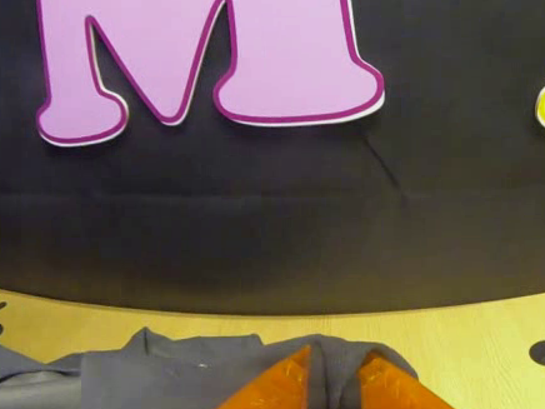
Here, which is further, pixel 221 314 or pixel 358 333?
pixel 221 314

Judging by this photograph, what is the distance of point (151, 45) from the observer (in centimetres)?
32.2

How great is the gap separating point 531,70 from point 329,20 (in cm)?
19.6

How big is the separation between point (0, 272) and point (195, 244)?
16.09 inches

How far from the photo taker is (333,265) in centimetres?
46.3

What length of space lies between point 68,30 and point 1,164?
215 millimetres

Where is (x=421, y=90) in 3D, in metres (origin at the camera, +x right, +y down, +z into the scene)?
(0.130, -0.113, 0.323)

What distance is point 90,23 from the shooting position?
314 mm

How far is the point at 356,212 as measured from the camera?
16.13 inches

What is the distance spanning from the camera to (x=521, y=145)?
339mm

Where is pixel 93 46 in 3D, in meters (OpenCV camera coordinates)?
(-0.176, -0.164, 0.328)

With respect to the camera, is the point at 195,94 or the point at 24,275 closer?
the point at 195,94

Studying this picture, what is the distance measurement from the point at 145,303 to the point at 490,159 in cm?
49.8

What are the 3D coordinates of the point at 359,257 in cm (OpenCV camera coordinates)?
(9.9, 6.9, 45.0)

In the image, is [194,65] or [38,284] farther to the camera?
[38,284]

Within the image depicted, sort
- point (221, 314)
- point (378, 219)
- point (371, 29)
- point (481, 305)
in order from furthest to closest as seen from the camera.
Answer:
point (221, 314)
point (481, 305)
point (378, 219)
point (371, 29)

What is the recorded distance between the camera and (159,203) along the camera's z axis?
1.401 ft

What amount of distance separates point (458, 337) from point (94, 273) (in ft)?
1.62

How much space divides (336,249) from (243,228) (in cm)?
10.8

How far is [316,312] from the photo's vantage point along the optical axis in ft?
1.73

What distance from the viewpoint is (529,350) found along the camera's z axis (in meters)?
0.38

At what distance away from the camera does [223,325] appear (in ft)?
1.77

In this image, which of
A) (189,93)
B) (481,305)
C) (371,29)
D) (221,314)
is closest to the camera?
(371,29)
